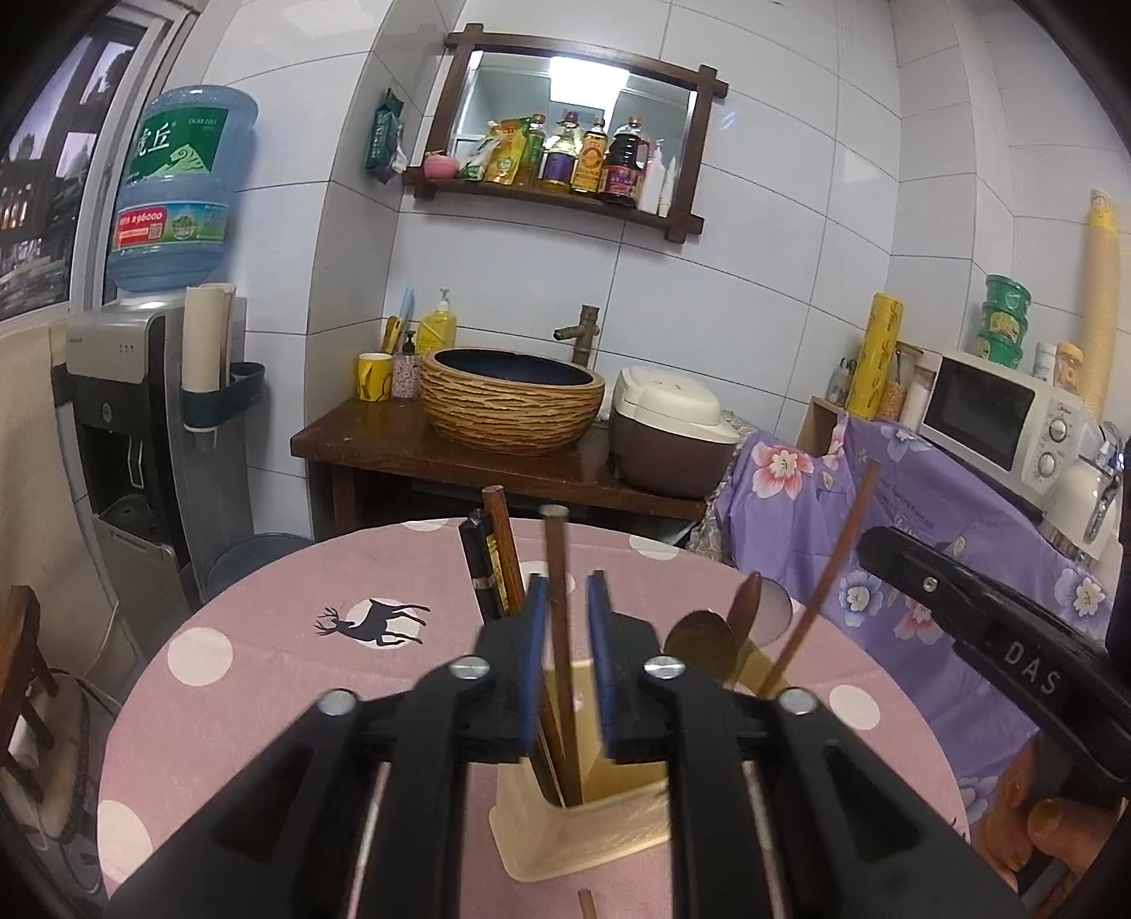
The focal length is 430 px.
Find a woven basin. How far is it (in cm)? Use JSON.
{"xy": [485, 396], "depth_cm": 71.4}
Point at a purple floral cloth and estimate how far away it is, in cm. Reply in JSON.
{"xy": [783, 505], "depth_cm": 74.5}
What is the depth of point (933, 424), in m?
0.78
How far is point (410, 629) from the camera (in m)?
0.36
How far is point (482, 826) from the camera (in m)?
0.21
